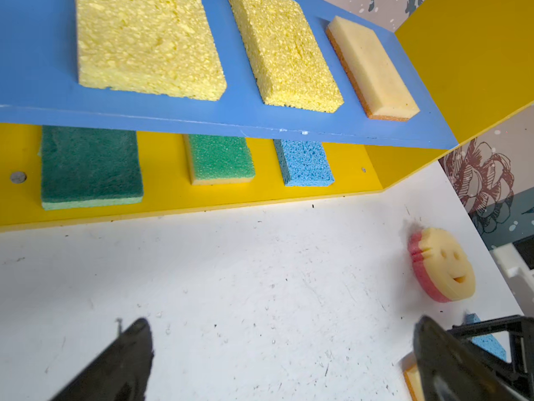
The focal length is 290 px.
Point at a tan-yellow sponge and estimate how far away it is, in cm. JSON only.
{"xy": [146, 46], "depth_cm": 15.9}
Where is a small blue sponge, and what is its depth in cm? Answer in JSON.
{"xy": [302, 156], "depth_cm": 38.7}
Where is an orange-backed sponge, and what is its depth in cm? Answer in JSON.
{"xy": [443, 270], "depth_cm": 42.8}
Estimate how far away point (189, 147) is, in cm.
30.2
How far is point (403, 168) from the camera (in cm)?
45.5
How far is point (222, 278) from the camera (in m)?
0.284
